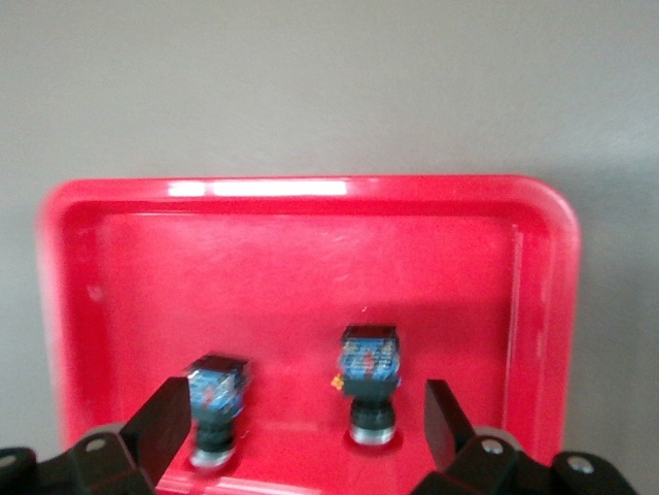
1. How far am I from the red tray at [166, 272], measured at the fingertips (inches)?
about 6.7 inches
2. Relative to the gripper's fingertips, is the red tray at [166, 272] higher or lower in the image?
higher
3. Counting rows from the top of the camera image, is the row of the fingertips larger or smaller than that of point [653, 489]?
smaller
